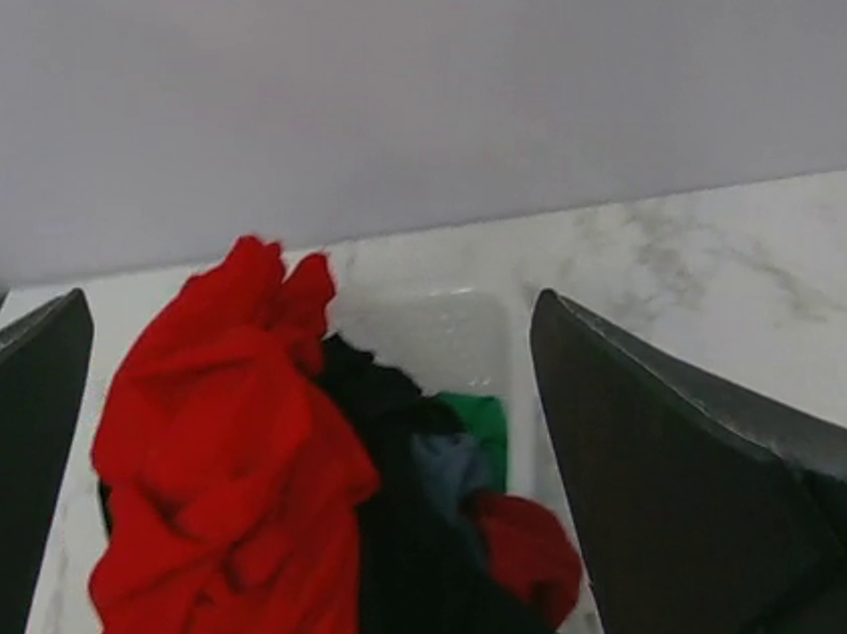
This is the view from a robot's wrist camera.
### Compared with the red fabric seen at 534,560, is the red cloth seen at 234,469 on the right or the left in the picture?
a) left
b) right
a)

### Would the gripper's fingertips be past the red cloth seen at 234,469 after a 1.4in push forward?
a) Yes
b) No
b)

